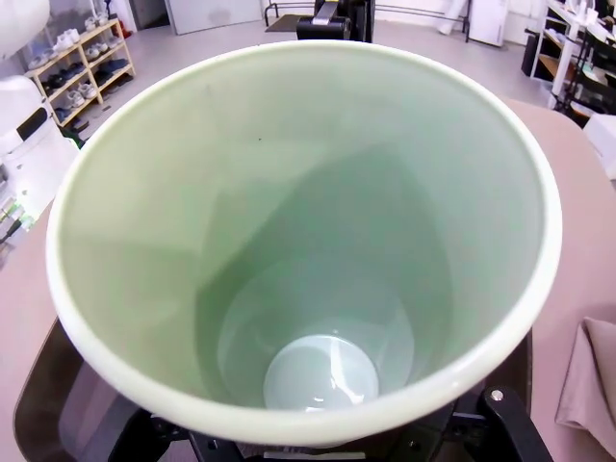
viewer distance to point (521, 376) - 0.15 meters
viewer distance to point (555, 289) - 0.21 meters
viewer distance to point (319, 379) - 0.16 meters
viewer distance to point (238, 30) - 3.14 meters
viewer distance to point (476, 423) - 0.08 meters
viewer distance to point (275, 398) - 0.16 meters
